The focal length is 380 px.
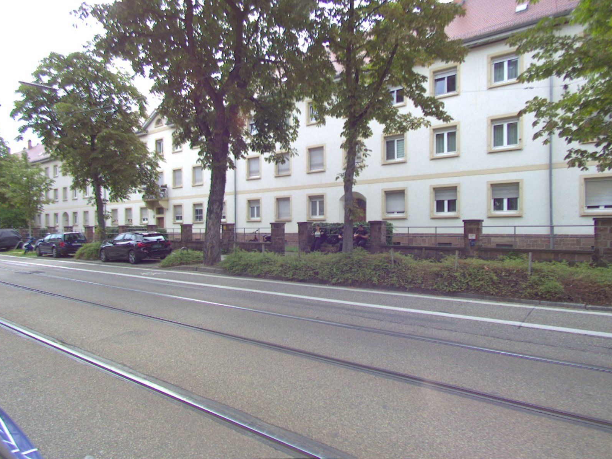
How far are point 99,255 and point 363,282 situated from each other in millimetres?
14722

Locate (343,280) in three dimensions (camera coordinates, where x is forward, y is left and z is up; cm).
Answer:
(1043, -102, -135)

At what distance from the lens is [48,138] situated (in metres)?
20.3

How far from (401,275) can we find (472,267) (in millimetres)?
1661

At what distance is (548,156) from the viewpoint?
16938mm

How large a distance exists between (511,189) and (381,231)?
7.41m

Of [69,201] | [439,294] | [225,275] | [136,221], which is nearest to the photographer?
[439,294]

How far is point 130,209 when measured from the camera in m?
37.2

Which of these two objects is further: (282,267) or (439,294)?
(282,267)

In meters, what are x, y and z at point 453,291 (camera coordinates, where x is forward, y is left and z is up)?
(8.77, -3.36, -1.38)

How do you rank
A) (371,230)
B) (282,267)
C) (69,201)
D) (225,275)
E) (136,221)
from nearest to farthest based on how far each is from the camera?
(282,267) < (225,275) < (371,230) < (136,221) < (69,201)

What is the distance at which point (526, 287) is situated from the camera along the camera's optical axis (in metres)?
8.08

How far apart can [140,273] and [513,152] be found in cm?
1686

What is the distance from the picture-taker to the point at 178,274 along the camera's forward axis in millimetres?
13172

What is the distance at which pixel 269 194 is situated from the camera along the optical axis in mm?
26565

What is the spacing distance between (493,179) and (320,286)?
12.2m

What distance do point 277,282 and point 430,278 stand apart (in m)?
4.25

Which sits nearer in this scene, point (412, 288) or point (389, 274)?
point (412, 288)

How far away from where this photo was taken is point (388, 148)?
70.7ft

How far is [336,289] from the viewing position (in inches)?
380

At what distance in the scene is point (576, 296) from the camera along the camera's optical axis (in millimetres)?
7514

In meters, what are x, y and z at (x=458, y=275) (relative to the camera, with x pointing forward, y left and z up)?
(8.75, -3.47, -1.02)

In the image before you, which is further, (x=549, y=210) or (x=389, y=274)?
(x=549, y=210)
